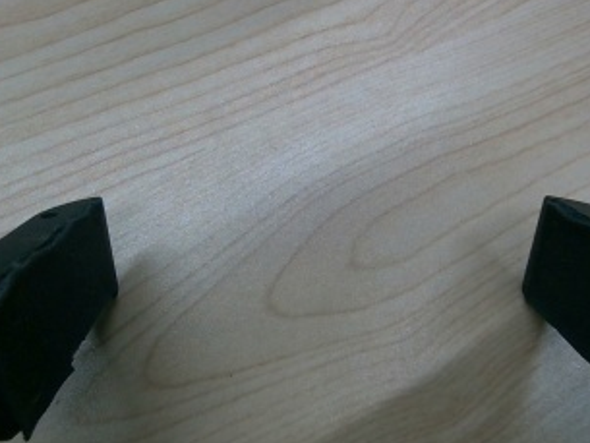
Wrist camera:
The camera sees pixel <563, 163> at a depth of 11 cm.
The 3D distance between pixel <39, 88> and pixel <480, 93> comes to 12 cm.
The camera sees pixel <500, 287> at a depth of 10 cm.
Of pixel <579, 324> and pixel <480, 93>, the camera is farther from pixel <480, 93>.
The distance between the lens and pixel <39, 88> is 11 cm.
